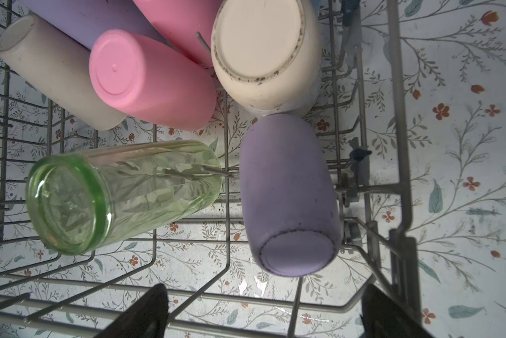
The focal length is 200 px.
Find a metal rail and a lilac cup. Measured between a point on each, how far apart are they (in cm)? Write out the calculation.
Metal rail: pixel (402, 288), depth ≈ 9.9 cm
Lilac cup: pixel (288, 199), depth ≈ 11.4 cm
Gap in the image plane ≈ 6.6 cm
Depth gap = 11.4 - 9.9 = 1.5 cm
Distance = √(gap in the image plane² + depth gap²) = √(6.6² + 1.5²) = 6.8 cm
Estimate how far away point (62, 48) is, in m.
0.21
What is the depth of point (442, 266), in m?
0.22
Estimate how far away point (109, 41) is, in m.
0.17
